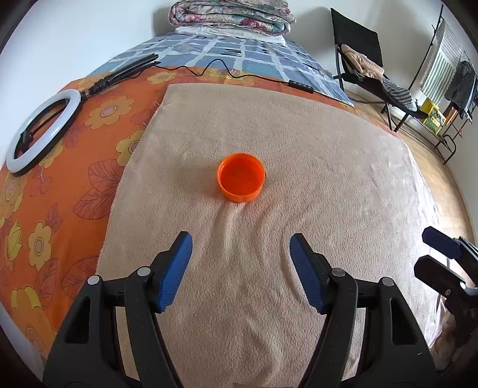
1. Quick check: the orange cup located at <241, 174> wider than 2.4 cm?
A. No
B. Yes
B
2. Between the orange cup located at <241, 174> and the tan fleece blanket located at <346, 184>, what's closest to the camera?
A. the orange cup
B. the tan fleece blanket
A
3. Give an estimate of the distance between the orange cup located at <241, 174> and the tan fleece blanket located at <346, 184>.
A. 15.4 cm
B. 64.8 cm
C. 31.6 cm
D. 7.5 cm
A
